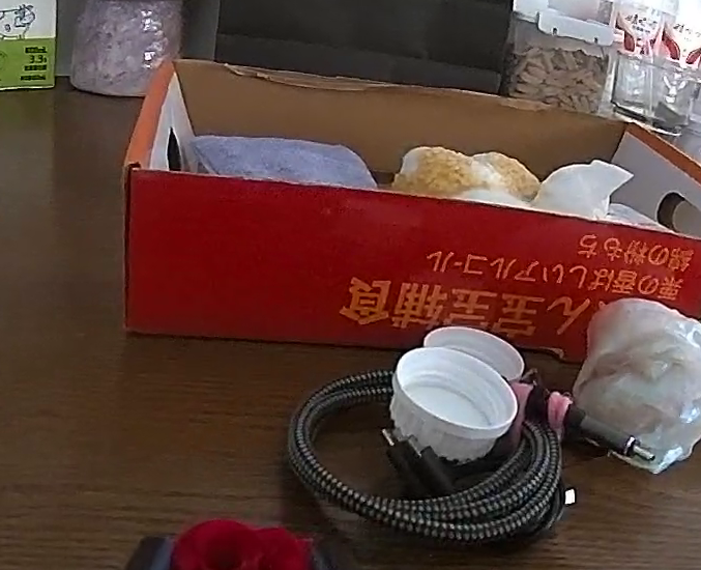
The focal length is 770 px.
Prompt: Are the camera and the spot at pixel column 428, row 278 separated by more than 210mm?
(A) No
(B) Yes
Response: B

Prompt: What's the depth to the spot at pixel column 188, row 320?
(A) 308mm
(B) 516mm
Response: A

Prompt: how far is the spot at pixel column 188, row 320 from the spot at pixel column 333, row 175 in real life
(A) 28mm
(B) 46mm
(C) 77mm
(D) 127mm
Response: D

Prompt: Where along the depth axis is the spot at pixel column 233, row 112, counting from the camera?
(A) 803mm
(B) 1293mm
(C) 498mm
(D) 2084mm
Response: C

